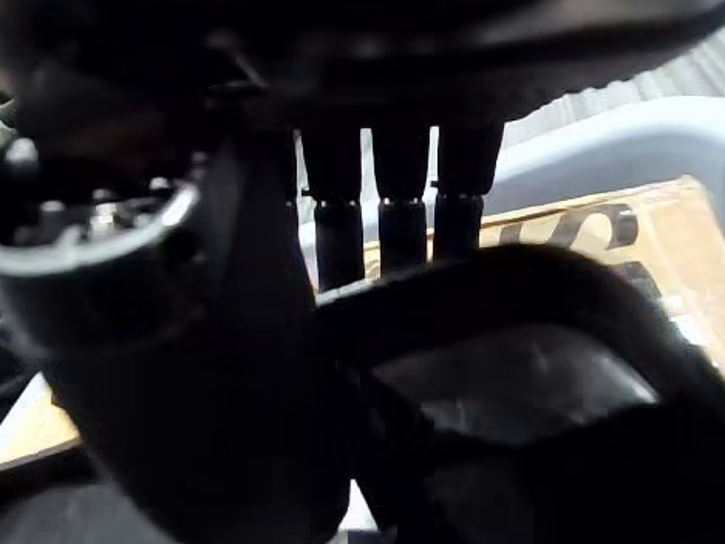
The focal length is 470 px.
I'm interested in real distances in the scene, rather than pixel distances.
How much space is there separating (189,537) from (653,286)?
0.120 meters

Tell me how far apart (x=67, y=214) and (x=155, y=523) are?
0.044 meters

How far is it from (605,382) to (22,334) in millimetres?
108

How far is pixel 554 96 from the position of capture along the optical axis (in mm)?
62

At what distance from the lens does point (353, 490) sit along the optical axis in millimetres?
102

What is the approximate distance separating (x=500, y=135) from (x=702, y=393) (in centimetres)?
6.8

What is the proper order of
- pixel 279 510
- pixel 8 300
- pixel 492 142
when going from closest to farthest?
pixel 8 300
pixel 279 510
pixel 492 142

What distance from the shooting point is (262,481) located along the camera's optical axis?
0.068 m

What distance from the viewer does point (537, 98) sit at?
0.061 metres

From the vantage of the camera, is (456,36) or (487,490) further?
(487,490)

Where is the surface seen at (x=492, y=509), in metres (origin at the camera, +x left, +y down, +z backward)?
(-0.026, 0.048, -0.098)

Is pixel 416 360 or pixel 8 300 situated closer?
pixel 8 300

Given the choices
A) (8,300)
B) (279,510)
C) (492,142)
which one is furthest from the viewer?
(492,142)

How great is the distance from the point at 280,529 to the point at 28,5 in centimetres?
7.4

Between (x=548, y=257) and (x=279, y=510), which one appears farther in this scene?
(x=548, y=257)

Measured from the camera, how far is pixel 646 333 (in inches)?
4.32

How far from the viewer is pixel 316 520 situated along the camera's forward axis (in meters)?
0.074

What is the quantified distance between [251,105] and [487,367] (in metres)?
0.085

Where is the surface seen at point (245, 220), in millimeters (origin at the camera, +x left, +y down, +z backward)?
(14, -6, -55)

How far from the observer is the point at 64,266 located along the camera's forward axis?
45mm

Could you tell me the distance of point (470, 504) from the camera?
99 millimetres

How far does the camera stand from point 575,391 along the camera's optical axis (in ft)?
0.350

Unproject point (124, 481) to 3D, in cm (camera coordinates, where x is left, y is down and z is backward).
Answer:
(3.1, 2.7, -6.1)
